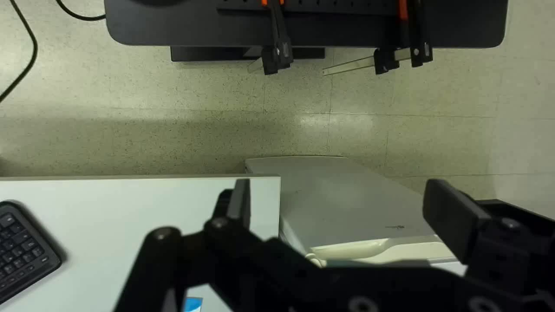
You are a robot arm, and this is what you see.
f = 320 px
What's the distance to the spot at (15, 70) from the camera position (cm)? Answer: About 130.4 cm
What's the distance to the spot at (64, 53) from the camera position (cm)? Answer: About 132.9 cm
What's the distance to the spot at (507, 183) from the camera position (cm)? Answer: About 191.3 cm
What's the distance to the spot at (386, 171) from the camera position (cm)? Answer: About 172.4 cm
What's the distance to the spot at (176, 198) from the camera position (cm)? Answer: About 70.0 cm
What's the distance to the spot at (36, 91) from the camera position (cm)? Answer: About 133.6 cm
